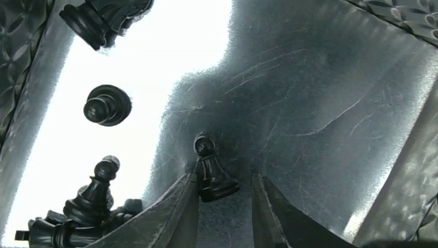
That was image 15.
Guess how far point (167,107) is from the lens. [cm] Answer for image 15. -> 14.8
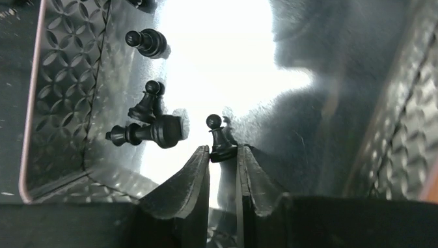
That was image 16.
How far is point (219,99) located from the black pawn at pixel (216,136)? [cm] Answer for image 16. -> 2.4
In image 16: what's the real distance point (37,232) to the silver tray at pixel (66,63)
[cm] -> 13.8
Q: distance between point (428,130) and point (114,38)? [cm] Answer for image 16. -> 16.5
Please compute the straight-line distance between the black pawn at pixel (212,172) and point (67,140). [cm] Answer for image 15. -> 5.8
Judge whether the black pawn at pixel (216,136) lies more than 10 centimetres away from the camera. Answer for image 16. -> Yes
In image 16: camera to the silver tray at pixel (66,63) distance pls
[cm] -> 14.8
